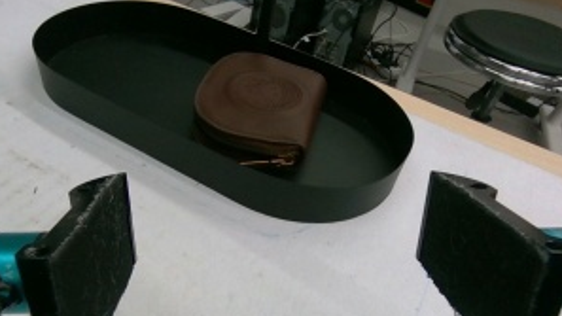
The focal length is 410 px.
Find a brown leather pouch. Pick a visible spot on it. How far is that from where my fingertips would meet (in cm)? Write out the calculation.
Where the fingertips would meet: at (276, 245), depth ≈ 11.2 cm
Brown leather pouch: at (260, 97), depth ≈ 28.1 cm
Ahead = object depth − fingertip depth = 28.1 − 11.2 = 16.9 cm
Right of the fingertips ≈ 0.3 cm
Down from the fingertips ≈ -9.1 cm
Distance = √(ahead² + right² + down²) = √(16.9² + 0.3² + (-9.1)²) = 19.2 cm
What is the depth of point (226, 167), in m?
0.239
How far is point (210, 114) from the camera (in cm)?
26.4
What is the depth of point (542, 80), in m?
0.790
